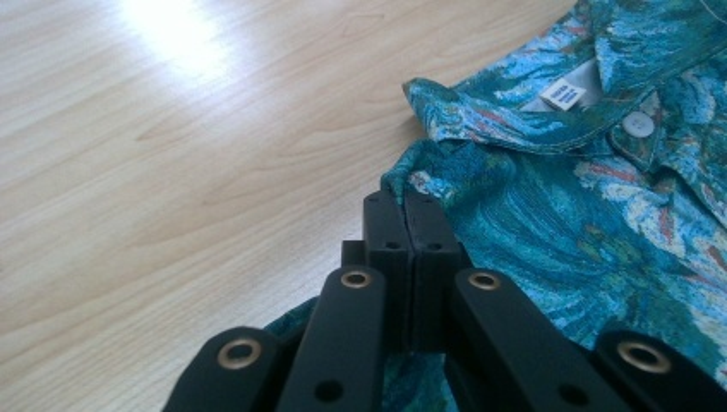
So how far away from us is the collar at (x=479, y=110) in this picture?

16.4 centimeters.

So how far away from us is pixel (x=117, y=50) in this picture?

21.8 centimeters.

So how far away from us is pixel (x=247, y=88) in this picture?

19.8 centimeters.

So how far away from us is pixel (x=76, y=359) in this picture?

12.9 centimeters.

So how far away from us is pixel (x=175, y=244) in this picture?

15.2 centimeters.

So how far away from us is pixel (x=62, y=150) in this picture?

18.0 centimeters.

